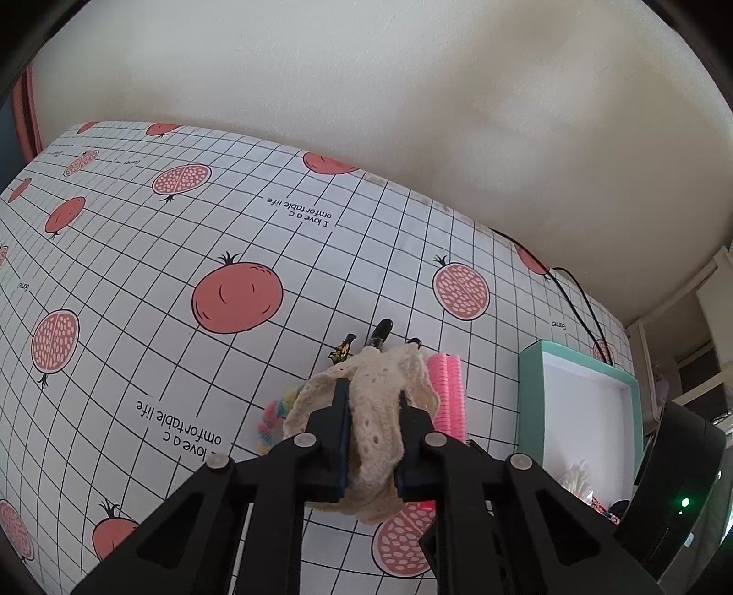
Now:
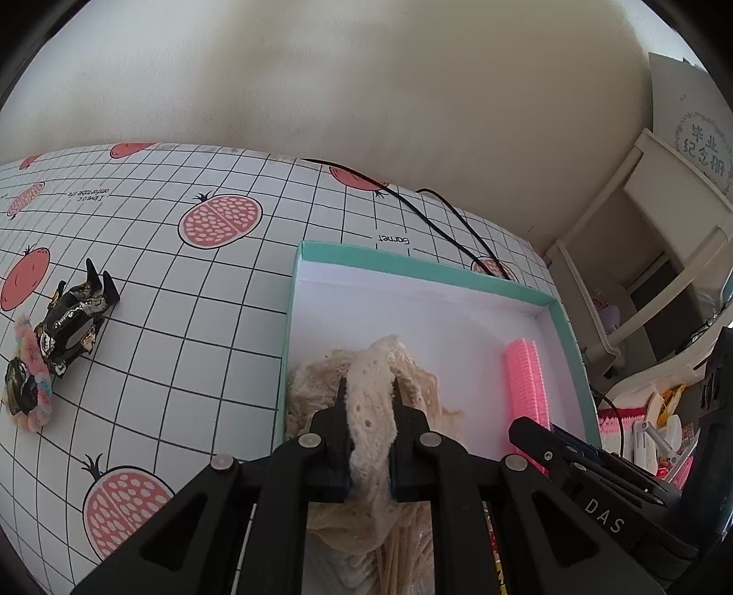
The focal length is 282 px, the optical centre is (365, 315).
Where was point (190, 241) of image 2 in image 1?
[449, 309]
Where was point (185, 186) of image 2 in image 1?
[420, 242]
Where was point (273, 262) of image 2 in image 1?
[506, 340]
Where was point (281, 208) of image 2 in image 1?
[498, 287]
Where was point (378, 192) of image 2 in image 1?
[545, 277]
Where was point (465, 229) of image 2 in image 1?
[590, 315]
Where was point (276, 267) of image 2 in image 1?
[508, 344]
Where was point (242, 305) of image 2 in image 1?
[495, 374]
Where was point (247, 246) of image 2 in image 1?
[488, 322]
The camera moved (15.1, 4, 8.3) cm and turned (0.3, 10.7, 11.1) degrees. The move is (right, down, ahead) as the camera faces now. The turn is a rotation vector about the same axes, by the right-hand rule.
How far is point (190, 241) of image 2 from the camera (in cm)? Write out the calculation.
Same point in image 1: (449, 309)
Lens distortion: too large to triangulate
Depth by eye ≈ 16.8 cm
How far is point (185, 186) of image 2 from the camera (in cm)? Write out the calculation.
Same point in image 1: (420, 242)
Lens distortion: too large to triangulate
Depth by eye ≈ 19.6 cm
